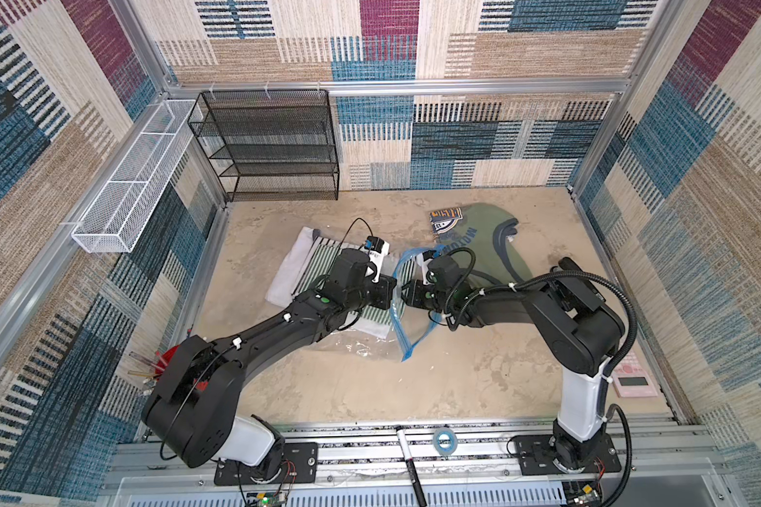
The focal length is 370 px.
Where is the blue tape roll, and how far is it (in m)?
(438, 433), 0.776 m
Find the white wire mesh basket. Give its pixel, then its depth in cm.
(118, 214), 72.5 cm
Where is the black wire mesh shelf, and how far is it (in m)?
(257, 142), 1.116 m
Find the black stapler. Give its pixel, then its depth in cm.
(565, 266), 98.4 cm
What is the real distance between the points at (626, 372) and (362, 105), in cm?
92.7
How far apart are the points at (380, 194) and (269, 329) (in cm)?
76.5
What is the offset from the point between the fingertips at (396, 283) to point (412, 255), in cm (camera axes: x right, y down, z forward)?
4.0, -6.3, 2.9
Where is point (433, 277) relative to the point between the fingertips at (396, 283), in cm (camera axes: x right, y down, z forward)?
8.0, -2.1, -6.2
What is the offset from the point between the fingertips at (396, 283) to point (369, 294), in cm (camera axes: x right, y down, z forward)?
-5.6, 0.6, -11.9
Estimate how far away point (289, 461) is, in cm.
74.5
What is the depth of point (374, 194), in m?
1.24
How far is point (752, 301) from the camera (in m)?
0.67
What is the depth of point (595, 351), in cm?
50.9
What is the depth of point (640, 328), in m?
0.97
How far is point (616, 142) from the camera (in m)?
1.06
